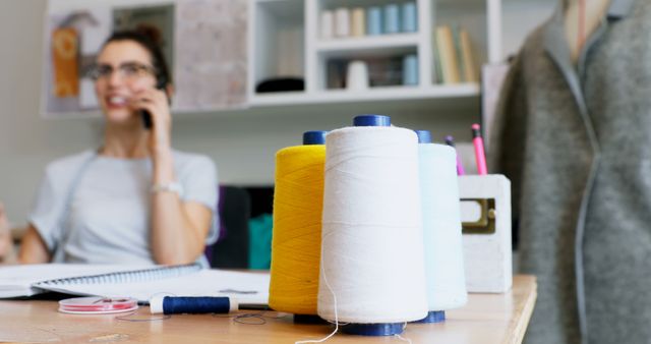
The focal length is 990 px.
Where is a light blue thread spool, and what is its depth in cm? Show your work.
Location: (441, 228)
Edge pixels: (427, 132), (444, 320)
Apparent size = √((444 − 427)² + (320 − 132)²) = 189 px
Actual size ≈ 15.2 cm
Distance = focal length × actual size / apparent size = 990 × 15.2 / 189 = 79.6 cm
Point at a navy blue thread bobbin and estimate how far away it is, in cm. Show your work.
Location: (192, 304)
Edge pixels: (150, 305), (237, 304)
Apparent size = √((237 − 150)² + (305 − 304)²) = 87 px
Actual size ≈ 7.4 cm
Distance = focal length × actual size / apparent size = 990 × 7.4 / 87 = 84.2 cm
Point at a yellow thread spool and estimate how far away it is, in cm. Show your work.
Location: (297, 230)
Edge pixels: (293, 311), (301, 147)
Apparent size = √((301 − 293)² + (311 − 147)²) = 164 px
Actual size ≈ 12.9 cm
Distance = focal length × actual size / apparent size = 990 × 12.9 / 164 = 77.9 cm
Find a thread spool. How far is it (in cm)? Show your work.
Location: (371, 230)
Edge pixels: (371, 116), (373, 334)
Apparent size = √((373 − 371)² + (334 − 116)²) = 218 px
Actual size ≈ 15.8 cm
Distance = focal length × actual size / apparent size = 990 × 15.8 / 218 = 71.8 cm
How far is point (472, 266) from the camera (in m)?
1.070
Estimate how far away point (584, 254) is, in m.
1.540
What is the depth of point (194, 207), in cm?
173.8
